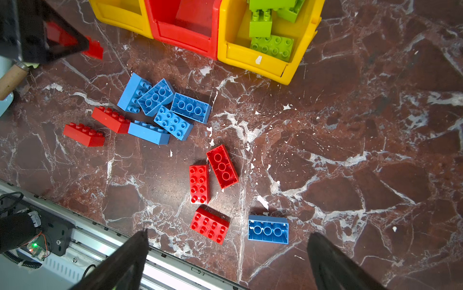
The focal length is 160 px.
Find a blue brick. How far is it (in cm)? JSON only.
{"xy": [267, 228], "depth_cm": 27.6}
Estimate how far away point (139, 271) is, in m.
0.086
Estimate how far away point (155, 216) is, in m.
0.325
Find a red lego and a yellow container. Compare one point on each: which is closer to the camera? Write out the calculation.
Red lego: pixel (208, 224), depth ≈ 28.8 cm
Yellow container: pixel (235, 53), depth ≈ 24.7 cm
Comparison: 24.7 < 28.8
Closer to the camera: yellow container
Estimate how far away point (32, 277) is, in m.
0.381
